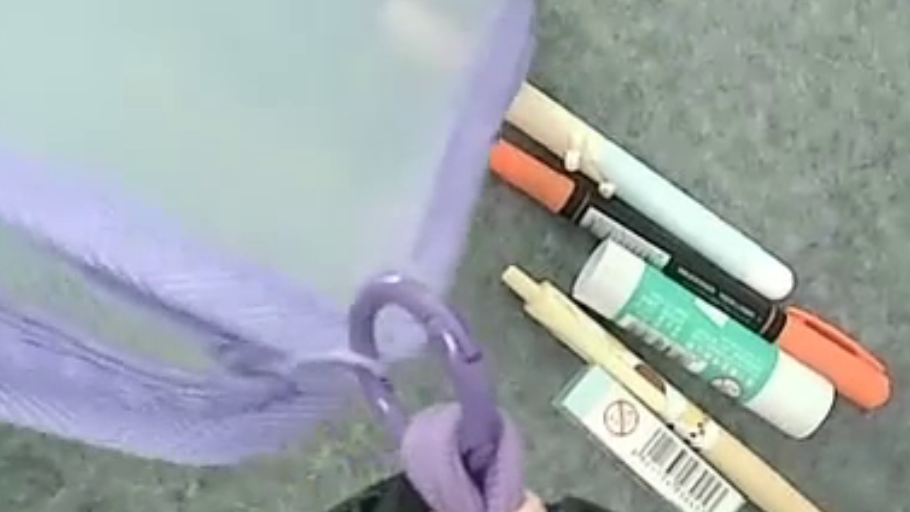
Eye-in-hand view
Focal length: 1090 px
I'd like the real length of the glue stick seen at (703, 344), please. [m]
about 0.084m
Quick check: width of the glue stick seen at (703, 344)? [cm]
about 1.9cm
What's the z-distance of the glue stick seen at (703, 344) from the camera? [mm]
about 308mm
